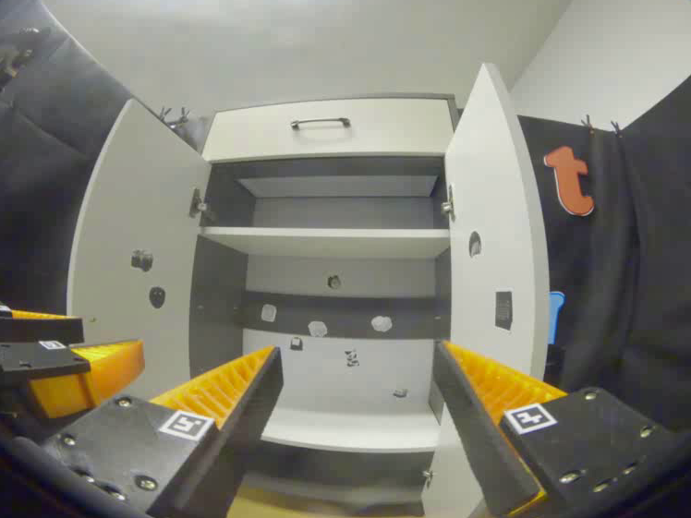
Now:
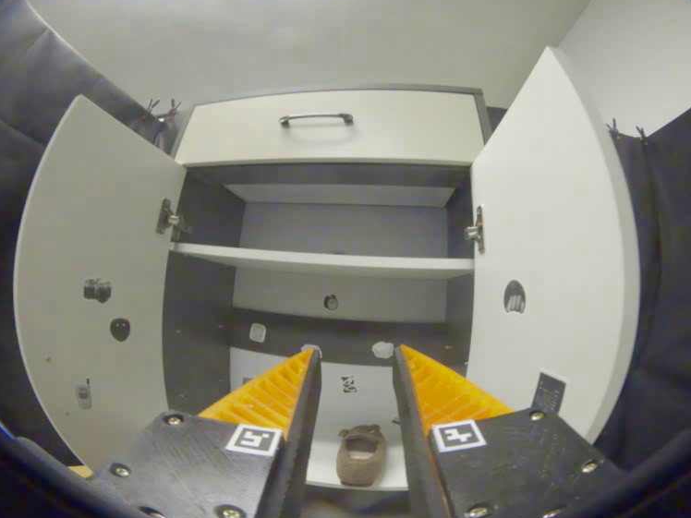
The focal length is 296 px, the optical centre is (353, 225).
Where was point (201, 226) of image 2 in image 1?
[222, 216]
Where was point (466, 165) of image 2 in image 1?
[441, 155]
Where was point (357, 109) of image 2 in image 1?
[354, 114]
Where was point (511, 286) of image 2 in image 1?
[472, 236]
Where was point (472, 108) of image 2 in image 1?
[446, 110]
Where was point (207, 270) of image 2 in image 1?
[226, 254]
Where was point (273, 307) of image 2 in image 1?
[282, 288]
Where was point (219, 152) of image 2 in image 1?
[239, 151]
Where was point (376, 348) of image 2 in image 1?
[375, 322]
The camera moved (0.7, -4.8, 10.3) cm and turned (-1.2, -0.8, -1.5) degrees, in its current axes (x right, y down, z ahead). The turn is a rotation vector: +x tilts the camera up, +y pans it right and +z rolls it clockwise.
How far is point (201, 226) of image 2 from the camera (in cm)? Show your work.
Same point in image 1: (222, 216)
Lens distortion: too large to triangulate
Depth by eye: about 51.7 cm
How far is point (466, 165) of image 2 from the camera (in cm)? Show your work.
Same point in image 1: (441, 155)
Lens distortion: too large to triangulate
Depth by eye: about 40.8 cm
